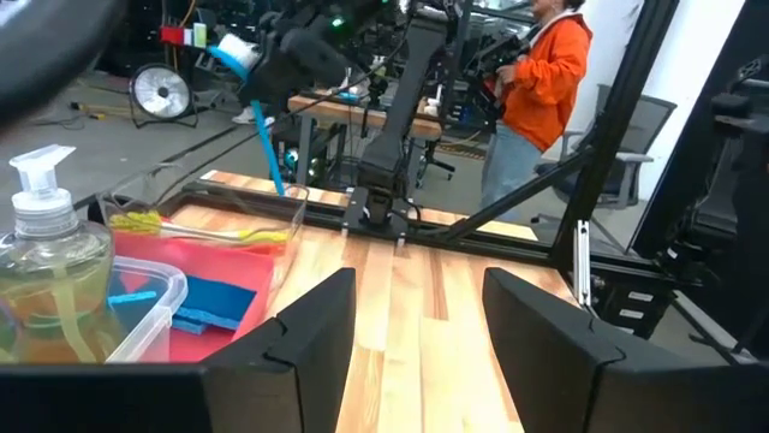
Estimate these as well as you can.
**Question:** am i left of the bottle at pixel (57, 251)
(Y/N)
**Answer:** N

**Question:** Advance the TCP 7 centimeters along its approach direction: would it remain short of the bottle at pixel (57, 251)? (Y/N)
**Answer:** Y

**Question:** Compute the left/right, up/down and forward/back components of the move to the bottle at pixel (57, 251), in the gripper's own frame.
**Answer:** 21.1 centimeters to the left, then 4.2 centimeters down, then 11.6 centimeters forward

